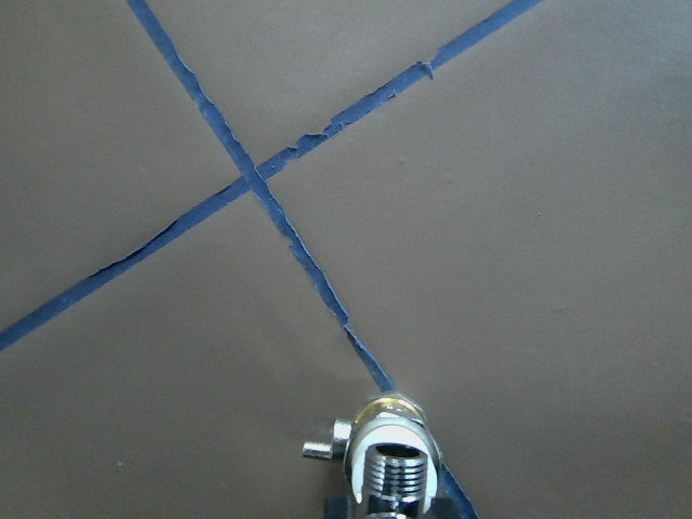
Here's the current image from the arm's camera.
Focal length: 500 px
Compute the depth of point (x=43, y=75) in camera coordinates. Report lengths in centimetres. I'd say 31.9 cm.
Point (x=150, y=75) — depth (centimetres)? The depth is 31.6 cm.
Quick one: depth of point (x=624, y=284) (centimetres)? About 29.2 cm.
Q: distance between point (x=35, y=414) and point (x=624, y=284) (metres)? My estimate is 0.357 m.
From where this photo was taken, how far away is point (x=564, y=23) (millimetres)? I'd say 310 mm.
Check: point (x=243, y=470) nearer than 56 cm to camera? yes
